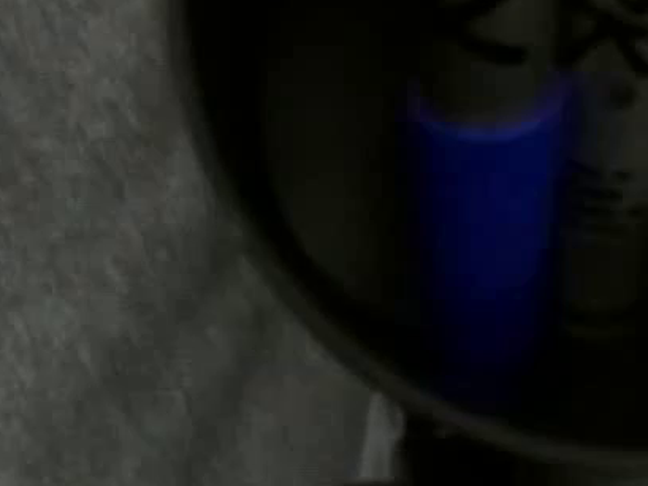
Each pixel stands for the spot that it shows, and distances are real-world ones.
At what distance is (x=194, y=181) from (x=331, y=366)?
0.040 meters

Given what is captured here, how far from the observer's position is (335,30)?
143mm

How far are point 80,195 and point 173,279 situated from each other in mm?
21

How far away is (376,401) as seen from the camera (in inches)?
8.03

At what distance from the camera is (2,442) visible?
19.7cm

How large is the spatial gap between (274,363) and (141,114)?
0.159ft

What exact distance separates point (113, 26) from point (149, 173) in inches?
1.00

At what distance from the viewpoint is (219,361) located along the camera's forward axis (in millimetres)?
201

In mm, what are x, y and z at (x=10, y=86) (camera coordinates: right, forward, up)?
(-53, 198, 26)

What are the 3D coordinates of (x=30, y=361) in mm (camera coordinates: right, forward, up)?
(-50, 198, -21)

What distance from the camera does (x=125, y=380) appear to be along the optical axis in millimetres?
199

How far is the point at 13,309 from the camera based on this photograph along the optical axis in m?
0.197

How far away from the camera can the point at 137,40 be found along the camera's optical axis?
0.658 feet

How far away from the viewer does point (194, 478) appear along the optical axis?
20.0cm

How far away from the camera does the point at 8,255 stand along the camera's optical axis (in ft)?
0.648

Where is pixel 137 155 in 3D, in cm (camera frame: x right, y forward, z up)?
(-3.2, 20.0, 1.5)
